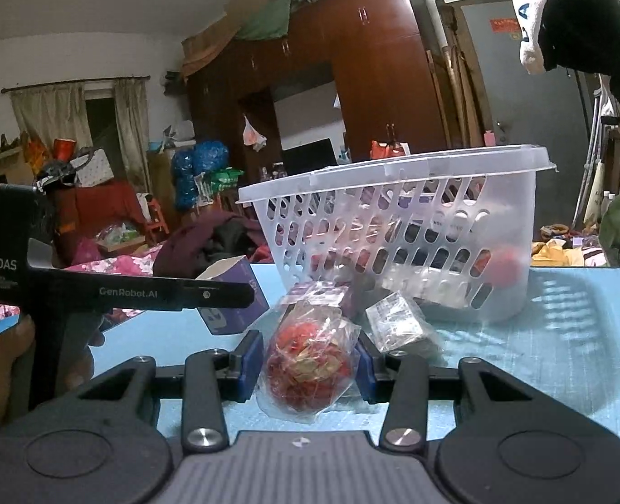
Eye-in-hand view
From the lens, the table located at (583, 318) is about 20 centimeters away.
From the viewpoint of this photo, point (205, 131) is 352 centimeters away.
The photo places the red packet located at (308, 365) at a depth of 12 centimeters.
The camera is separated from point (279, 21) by 250 centimeters.
